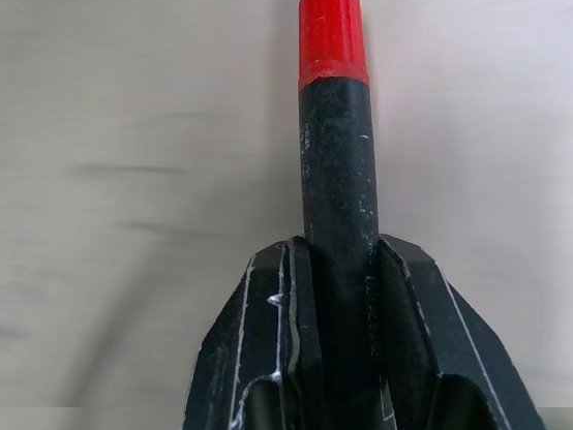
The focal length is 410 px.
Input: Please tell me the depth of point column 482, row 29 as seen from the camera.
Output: approx. 4.4 inches
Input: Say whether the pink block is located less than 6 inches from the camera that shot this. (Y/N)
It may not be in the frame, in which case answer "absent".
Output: absent
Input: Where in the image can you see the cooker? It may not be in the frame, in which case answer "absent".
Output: absent
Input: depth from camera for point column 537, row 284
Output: approx. 3.8 inches
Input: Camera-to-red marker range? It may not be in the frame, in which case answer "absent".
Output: approx. 3.5 inches
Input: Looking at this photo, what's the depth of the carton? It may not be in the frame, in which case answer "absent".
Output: absent
